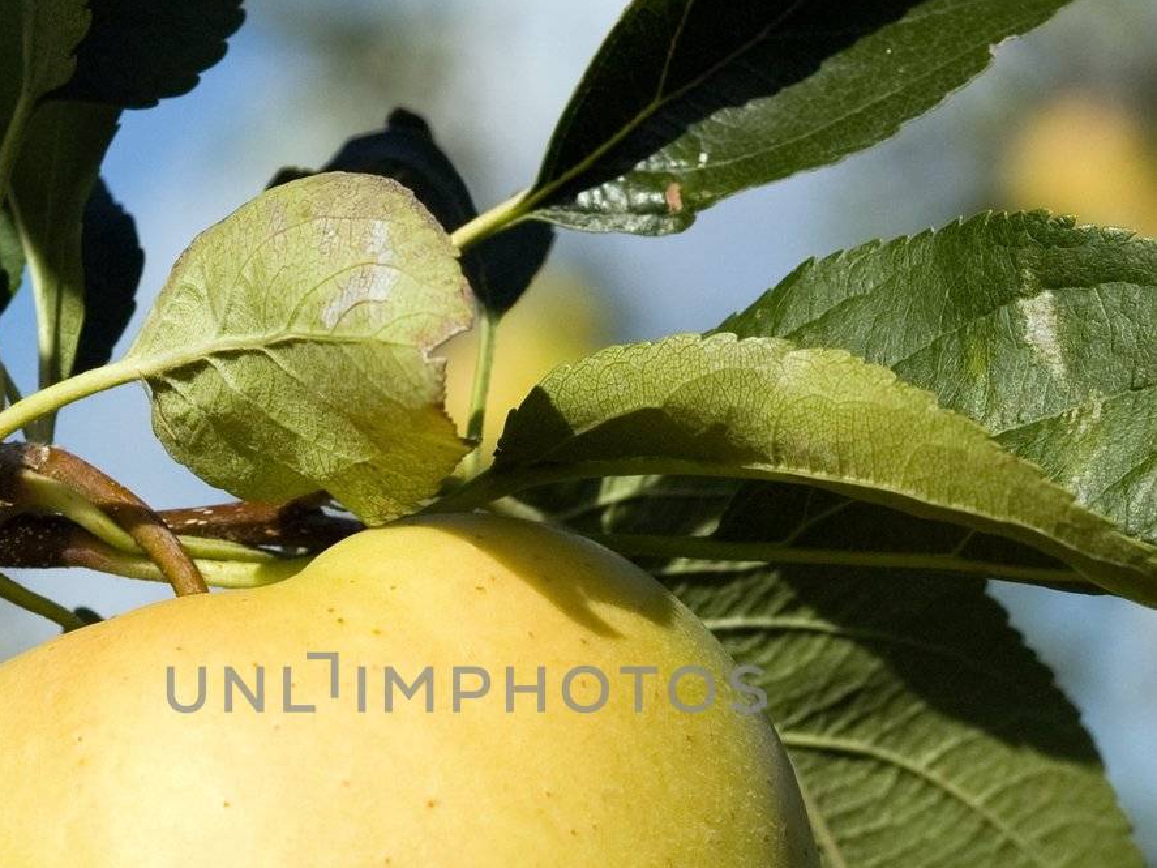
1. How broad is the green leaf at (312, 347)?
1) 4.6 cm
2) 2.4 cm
2) 2.4 cm
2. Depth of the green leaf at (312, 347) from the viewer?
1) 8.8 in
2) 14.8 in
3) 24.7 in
1) 8.8 in
